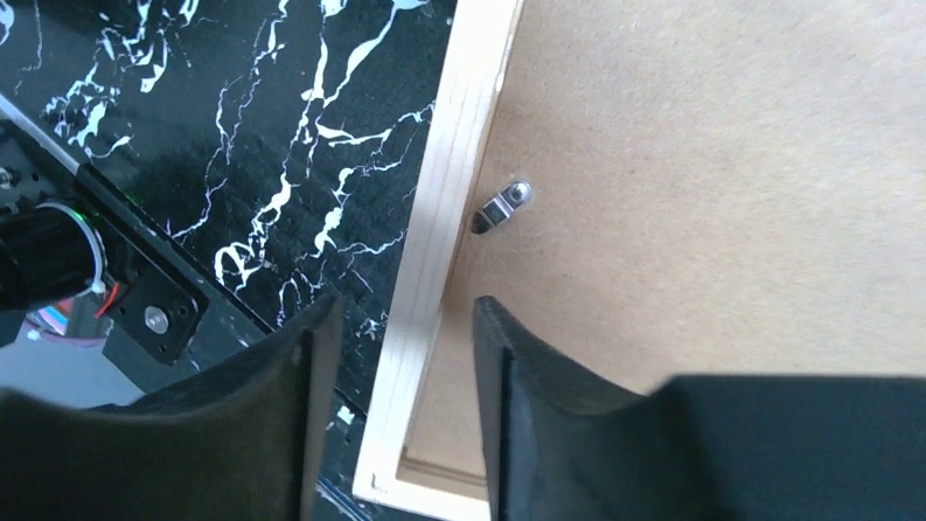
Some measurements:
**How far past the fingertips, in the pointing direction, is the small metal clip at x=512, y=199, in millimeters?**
around 83 mm

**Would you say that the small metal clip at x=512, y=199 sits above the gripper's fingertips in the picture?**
yes

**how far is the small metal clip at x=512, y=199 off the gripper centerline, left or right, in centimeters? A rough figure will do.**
right by 5 cm

